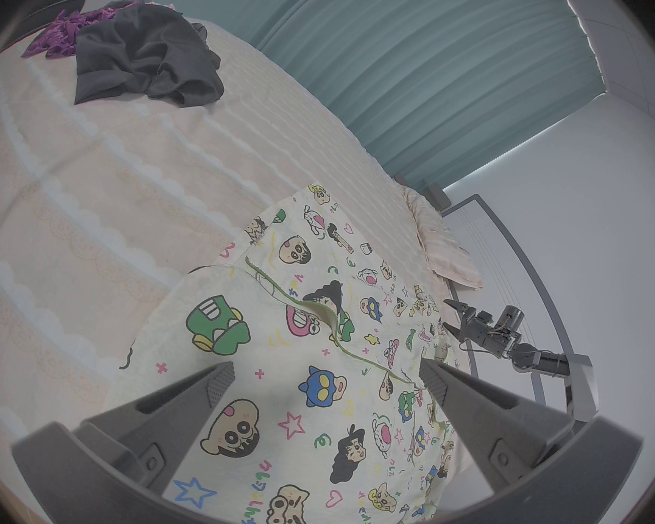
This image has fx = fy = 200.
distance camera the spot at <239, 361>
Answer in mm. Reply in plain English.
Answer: In this image, the depth of the spot at <239, 361> is roughly 135 mm.
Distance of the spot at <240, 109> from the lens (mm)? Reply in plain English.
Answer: Looking through the camera, the spot at <240, 109> is about 302 mm away.
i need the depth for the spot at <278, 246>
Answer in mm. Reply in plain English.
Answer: The range from the camera to the spot at <278, 246> is 216 mm.
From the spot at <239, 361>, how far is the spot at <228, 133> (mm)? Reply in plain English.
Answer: A string stretched from the spot at <239, 361> to the spot at <228, 133> would measure 306 mm.
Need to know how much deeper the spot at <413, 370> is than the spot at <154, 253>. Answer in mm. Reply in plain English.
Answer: Behind the spot at <154, 253>, at a greater camera distance, sits the spot at <413, 370>, by 179 mm.
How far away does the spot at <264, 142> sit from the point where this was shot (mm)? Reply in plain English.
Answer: The camera is separated from the spot at <264, 142> by 304 mm.
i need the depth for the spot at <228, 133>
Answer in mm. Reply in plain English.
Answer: From the lens, the spot at <228, 133> is about 247 mm away.
